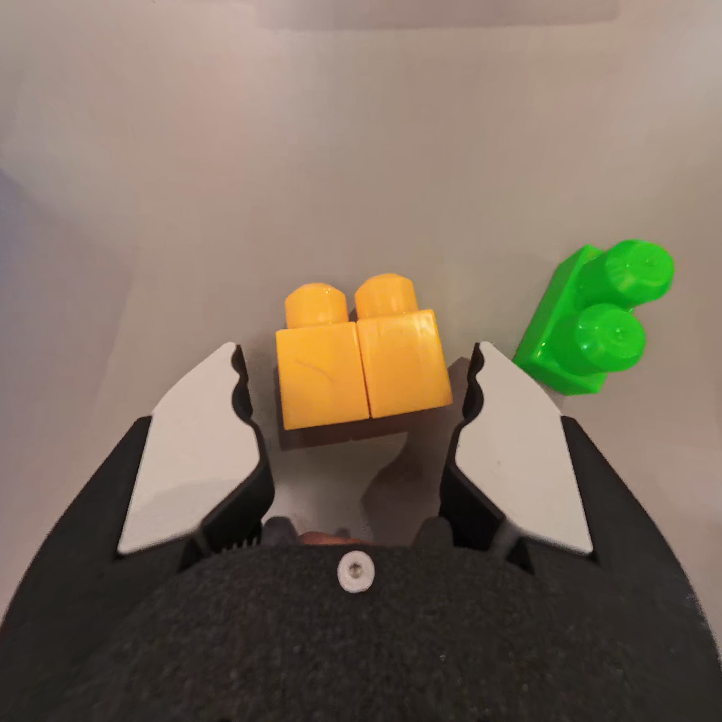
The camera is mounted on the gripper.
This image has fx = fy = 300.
If I drew a straight line from the surface at 1,715 to the surface at 491,119, how long would it be? (Unit: metres) Roughly is fine.
0.26

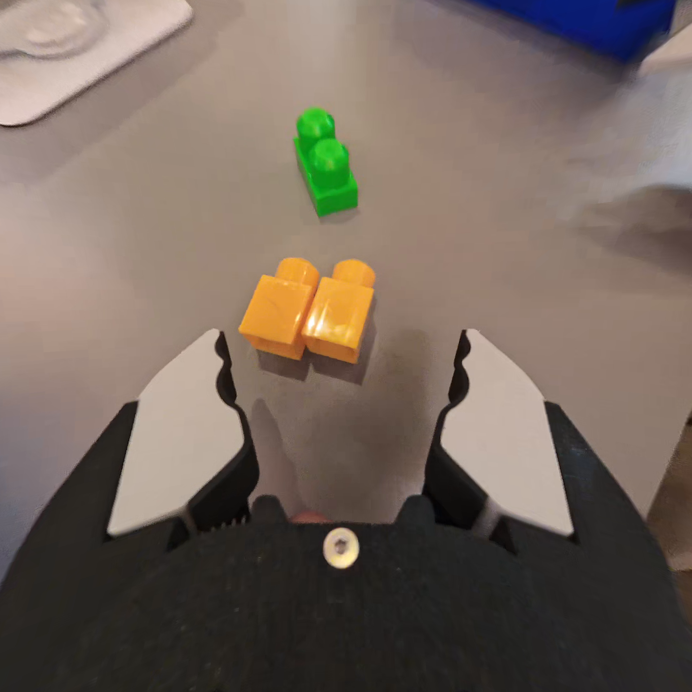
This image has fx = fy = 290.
If I drew a straight line from the surface at 322,215 to the surface at 471,269, how long would it be? (Unit: metres) Roughly is fine.
0.12

